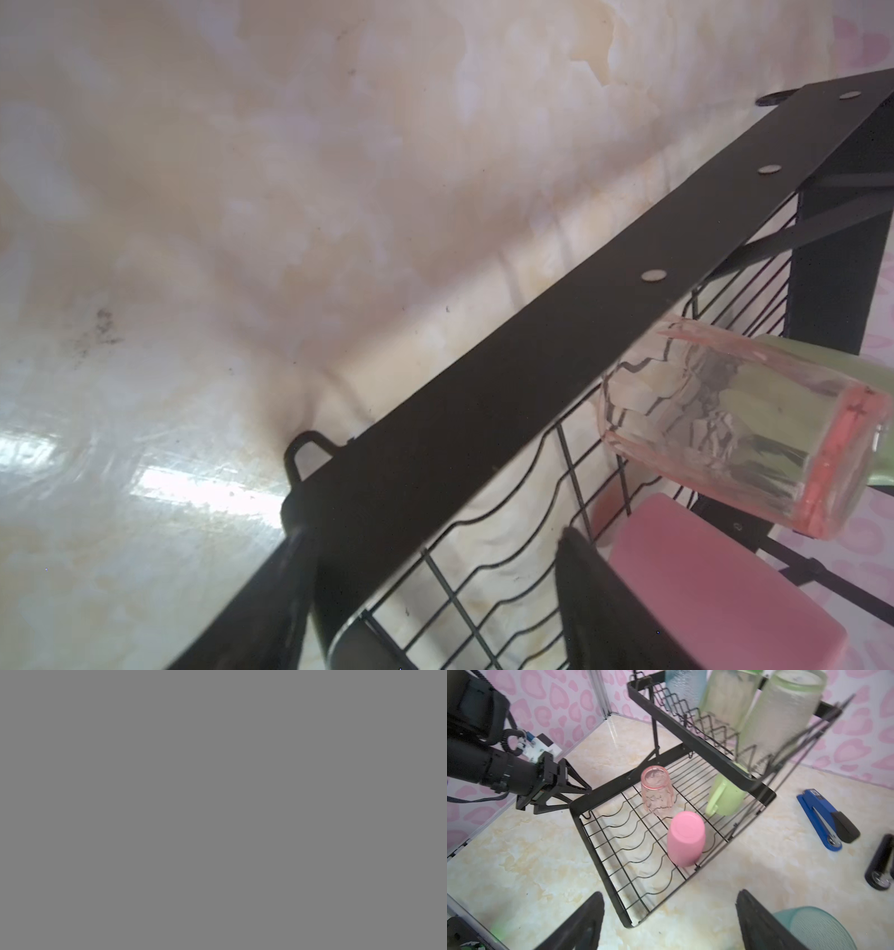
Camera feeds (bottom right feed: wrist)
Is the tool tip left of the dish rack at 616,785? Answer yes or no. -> No
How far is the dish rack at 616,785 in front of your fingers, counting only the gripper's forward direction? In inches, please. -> 13.3 inches
